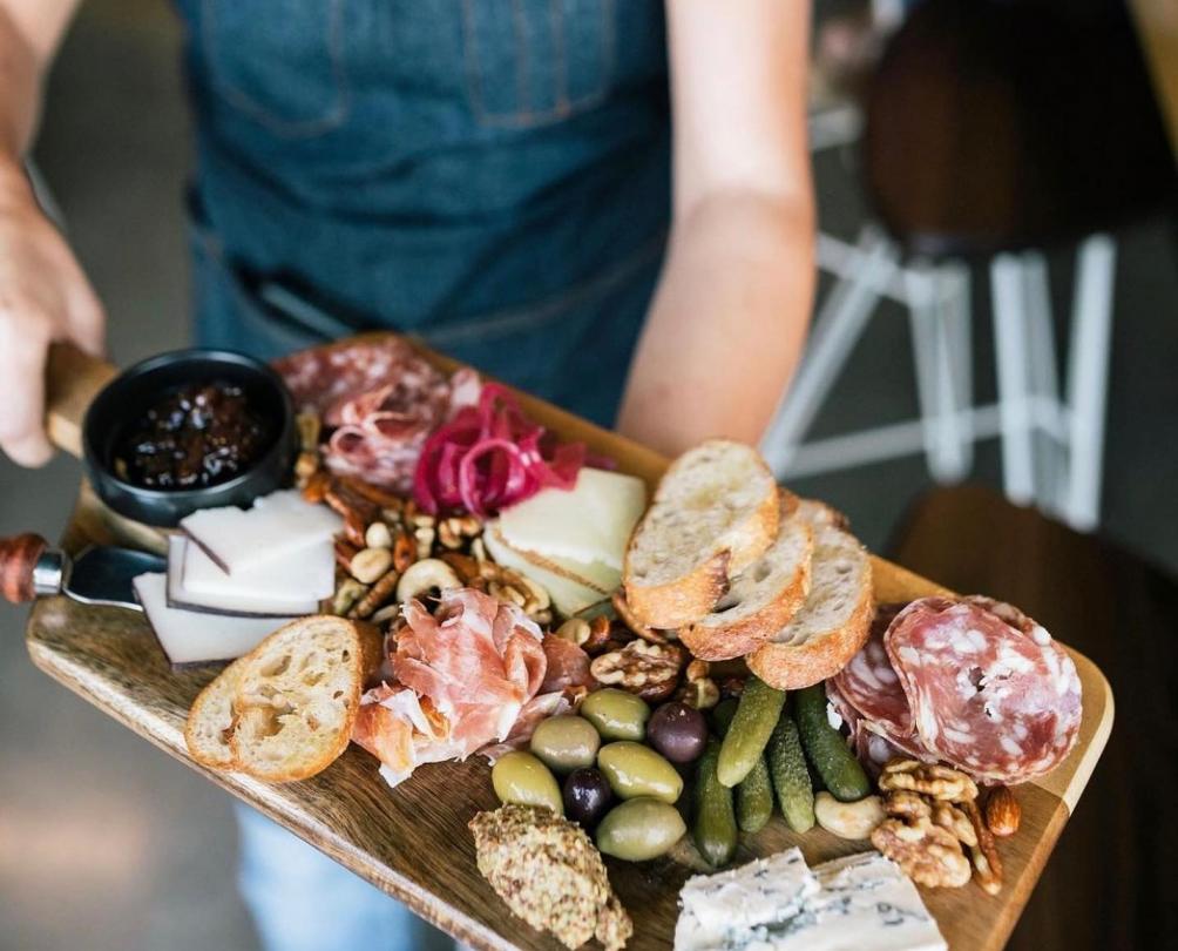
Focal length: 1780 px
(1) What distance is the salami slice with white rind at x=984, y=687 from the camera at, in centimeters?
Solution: approx. 57.4 cm
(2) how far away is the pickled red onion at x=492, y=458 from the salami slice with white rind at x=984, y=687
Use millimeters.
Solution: approx. 192 mm
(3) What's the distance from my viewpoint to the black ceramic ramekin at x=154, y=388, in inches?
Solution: approx. 26.4 in
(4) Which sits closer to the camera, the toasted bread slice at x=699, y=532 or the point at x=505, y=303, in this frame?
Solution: the toasted bread slice at x=699, y=532
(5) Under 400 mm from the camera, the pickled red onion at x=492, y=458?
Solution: no
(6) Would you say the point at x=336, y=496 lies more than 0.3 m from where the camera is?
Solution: yes
